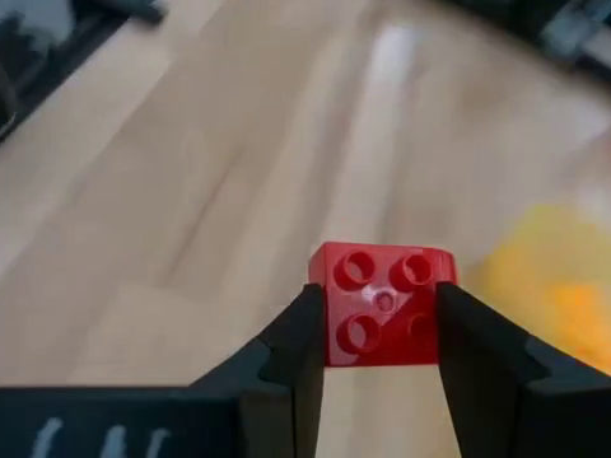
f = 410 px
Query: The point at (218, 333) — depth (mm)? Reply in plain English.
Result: From where the picture was taken, the point at (218, 333) is about 206 millimetres away.
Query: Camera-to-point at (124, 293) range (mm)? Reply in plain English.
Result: The point at (124, 293) sits 203 millimetres from the camera.
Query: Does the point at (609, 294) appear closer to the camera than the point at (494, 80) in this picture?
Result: yes
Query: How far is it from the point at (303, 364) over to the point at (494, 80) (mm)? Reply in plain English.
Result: distance from the point at (303, 364) to the point at (494, 80) is roughly 468 millimetres
